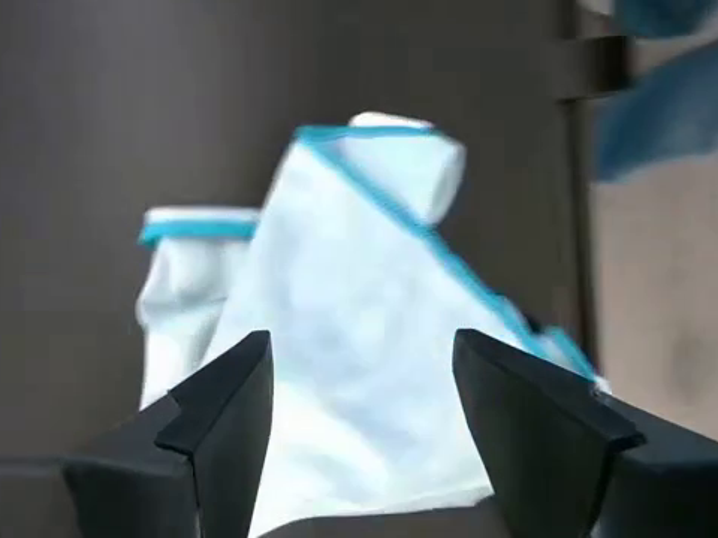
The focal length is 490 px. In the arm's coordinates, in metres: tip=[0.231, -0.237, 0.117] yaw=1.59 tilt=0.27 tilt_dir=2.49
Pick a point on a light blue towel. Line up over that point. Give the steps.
Light blue towel: pixel (356, 344)
Going straight down, the gripper lands at: (307, 295)
Gap right in the image ~ 0.019 m
Gap up in the image ~ -0.020 m
Image right, in the arm's axes = (cos(yaw), sin(yaw)) = (cos(1.59), sin(1.59)) = (-0.019, 1.000)
Image up, in the arm's axes = (-sin(yaw), cos(yaw)) = (-1.000, -0.019)
Move = gap right * image right + gap up * image up = 0.019 * (-0.019, 1.000) + (-0.020) * (-1.000, -0.019) = (0.020, 0.019) m
Goal = tip + move = (0.231, -0.237) + (0.020, 0.019) = (0.251, -0.218) m
Distance to move = sqrt(0.020**2 + 0.019**2) = 0.028 m
Lined up already (within 0.02 m)? 0.028 >= 0.02, so no
